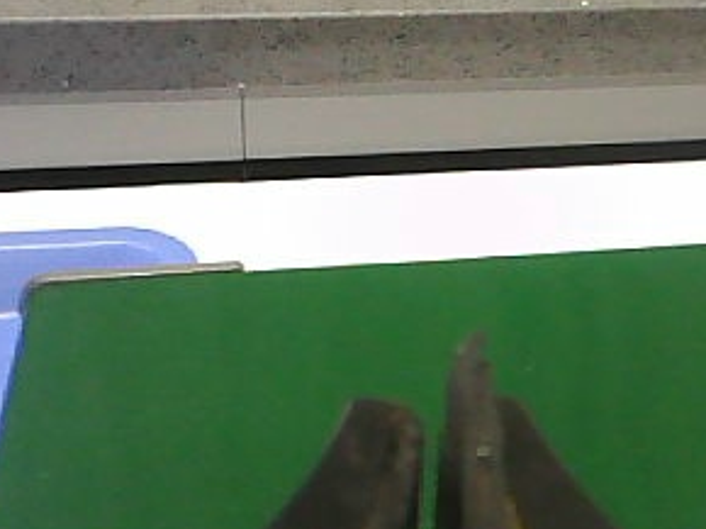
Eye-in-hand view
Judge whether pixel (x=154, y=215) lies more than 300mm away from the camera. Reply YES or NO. YES.
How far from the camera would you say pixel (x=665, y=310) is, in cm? 43.0cm.
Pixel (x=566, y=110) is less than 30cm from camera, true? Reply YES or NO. NO.
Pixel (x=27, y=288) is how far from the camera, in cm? 44.7cm.
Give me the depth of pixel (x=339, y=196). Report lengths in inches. 24.6in.
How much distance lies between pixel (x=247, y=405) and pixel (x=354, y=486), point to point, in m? 0.301m.
